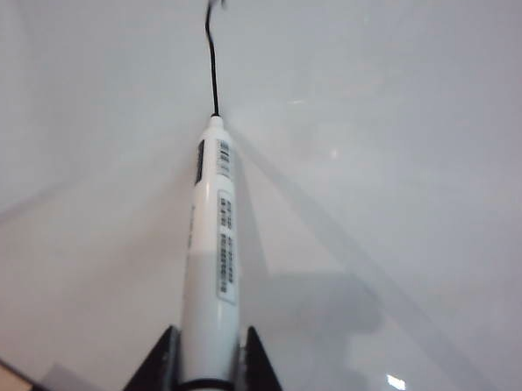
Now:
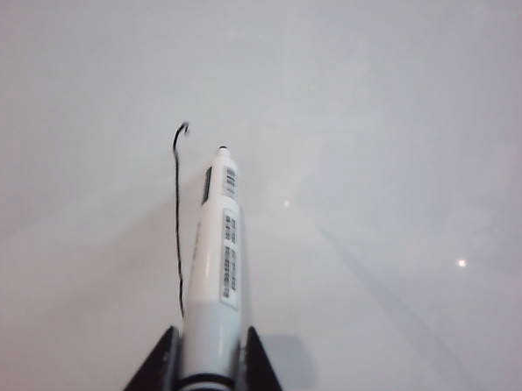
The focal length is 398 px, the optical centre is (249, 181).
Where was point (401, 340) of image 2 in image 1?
out of view
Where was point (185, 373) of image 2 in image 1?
on the gripper
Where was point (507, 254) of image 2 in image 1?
out of view
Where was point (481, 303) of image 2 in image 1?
out of view
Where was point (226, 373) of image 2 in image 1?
on the gripper
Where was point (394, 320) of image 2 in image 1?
out of view
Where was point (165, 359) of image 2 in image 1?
on the gripper
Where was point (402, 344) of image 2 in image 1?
out of view
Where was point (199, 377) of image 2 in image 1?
on the gripper
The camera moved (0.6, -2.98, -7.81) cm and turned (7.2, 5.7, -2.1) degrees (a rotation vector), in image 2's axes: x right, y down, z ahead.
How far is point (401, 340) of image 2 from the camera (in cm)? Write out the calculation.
Same point in image 1: out of view, so can't triangulate
Depth by eye ≈ 23.6 cm
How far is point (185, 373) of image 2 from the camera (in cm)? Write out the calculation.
Same point in image 1: it moves with the camera, so can't triangulate
Depth by eye ≈ 8.6 cm
